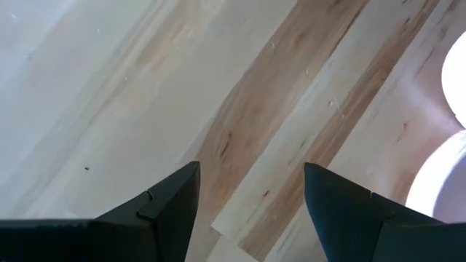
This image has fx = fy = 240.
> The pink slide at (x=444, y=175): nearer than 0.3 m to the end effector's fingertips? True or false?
True.
